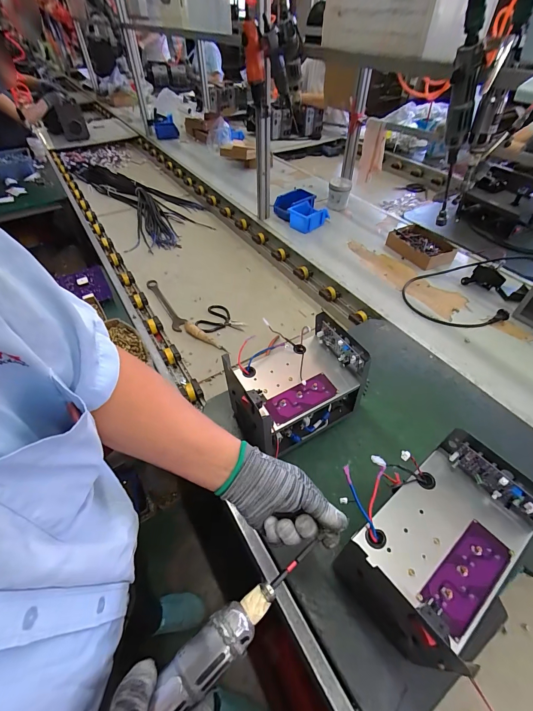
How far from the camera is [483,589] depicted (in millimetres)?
386

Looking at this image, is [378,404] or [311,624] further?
[378,404]

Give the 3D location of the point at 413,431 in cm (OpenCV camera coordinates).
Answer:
(30.9, 16.1, 66.8)

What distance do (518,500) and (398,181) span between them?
192.9 centimetres

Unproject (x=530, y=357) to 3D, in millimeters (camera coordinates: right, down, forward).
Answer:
(704, 4, 847)

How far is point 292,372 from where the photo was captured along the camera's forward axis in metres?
0.61

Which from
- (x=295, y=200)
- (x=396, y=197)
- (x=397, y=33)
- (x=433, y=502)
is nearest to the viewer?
(x=433, y=502)

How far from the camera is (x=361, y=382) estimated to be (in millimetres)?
617

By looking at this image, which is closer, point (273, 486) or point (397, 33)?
point (273, 486)

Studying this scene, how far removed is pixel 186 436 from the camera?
366 mm

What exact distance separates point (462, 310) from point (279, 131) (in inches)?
84.62

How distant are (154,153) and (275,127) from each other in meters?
0.93

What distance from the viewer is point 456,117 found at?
0.59 m

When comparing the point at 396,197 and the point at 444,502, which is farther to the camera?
the point at 396,197

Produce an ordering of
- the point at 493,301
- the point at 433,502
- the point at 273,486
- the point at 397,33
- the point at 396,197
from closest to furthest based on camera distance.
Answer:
the point at 273,486 < the point at 433,502 < the point at 397,33 < the point at 493,301 < the point at 396,197

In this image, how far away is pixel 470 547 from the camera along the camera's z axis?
1.358ft

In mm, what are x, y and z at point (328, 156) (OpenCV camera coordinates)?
(441, -1401, 2239)

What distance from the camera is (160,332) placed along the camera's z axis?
947 millimetres

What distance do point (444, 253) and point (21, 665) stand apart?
133.2cm

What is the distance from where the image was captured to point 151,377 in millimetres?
376

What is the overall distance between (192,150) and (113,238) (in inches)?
41.54

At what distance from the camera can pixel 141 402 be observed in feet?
1.18

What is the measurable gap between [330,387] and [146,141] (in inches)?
93.04
